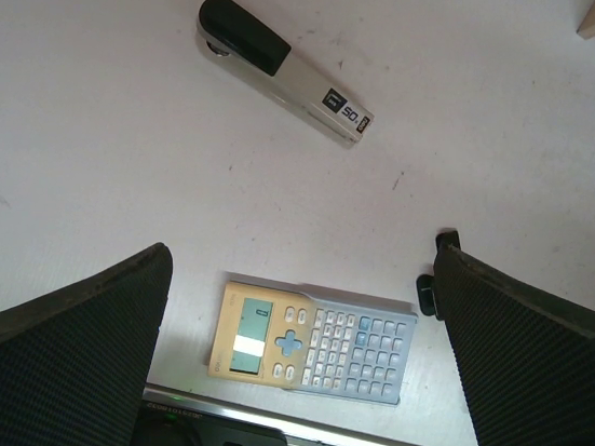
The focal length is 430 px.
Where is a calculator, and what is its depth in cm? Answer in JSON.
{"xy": [339, 346], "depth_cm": 34.4}
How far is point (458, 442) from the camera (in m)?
0.379
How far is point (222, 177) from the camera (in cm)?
34.0
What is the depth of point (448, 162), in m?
0.367
